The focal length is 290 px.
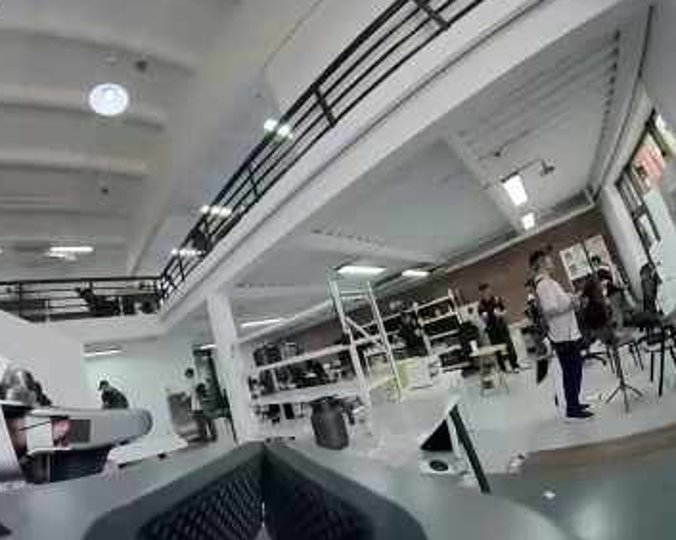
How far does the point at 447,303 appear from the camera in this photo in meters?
6.15

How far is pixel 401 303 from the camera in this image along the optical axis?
6.56m

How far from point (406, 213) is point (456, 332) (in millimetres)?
3300

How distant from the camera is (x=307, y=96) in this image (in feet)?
9.21

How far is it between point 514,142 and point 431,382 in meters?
2.69

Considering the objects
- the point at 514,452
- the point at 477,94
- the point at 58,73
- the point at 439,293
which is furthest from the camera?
the point at 439,293

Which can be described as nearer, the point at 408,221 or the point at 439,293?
the point at 408,221

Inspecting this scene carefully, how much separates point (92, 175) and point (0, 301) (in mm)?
3251

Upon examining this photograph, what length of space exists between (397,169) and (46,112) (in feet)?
18.45

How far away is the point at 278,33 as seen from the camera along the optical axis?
3039mm

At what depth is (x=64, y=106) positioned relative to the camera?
3.15m

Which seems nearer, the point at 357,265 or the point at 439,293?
the point at 357,265

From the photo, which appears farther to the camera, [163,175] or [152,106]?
[163,175]

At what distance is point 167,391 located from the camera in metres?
5.15

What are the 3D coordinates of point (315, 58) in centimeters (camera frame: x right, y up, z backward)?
(-14.6, 232.0, -286.6)

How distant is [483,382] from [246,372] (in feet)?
12.62

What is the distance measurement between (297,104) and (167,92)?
318.2 centimetres

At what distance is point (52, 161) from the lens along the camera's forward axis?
3.75 m

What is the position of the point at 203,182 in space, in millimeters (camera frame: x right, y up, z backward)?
(-2625, 1828, -5352)

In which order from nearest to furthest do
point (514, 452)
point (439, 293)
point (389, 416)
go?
point (389, 416) → point (514, 452) → point (439, 293)

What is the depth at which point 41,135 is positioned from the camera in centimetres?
332.4

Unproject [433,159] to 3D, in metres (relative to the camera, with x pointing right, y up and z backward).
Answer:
(0.973, 1.089, -2.879)

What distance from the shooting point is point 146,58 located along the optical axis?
135.51 inches
